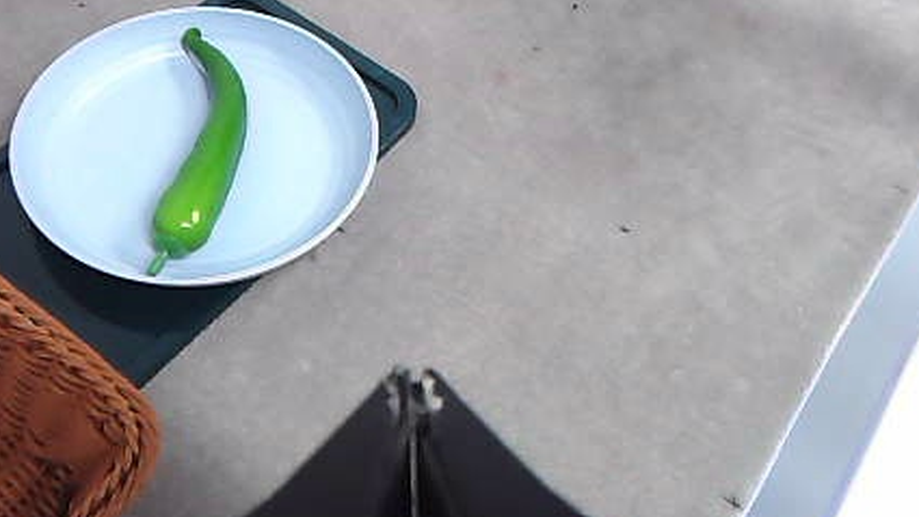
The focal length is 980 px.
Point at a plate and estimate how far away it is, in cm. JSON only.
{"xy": [107, 126], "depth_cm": 58.2}
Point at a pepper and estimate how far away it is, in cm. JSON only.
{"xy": [193, 202], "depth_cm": 52.9}
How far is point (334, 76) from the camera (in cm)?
60.7
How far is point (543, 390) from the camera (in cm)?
50.9
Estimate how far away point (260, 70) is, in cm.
61.6
